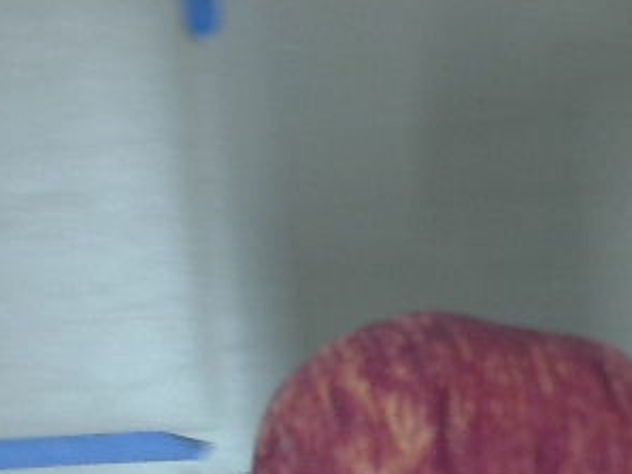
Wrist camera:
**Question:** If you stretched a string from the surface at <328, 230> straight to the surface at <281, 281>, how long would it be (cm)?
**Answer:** 2.1 cm

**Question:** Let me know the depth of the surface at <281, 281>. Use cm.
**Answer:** 28.7 cm

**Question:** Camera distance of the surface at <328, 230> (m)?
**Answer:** 0.282 m

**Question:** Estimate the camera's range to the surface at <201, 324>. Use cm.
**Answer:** 29.2 cm

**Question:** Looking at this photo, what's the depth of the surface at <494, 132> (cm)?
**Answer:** 27.0 cm

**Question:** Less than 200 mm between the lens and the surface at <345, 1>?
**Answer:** no

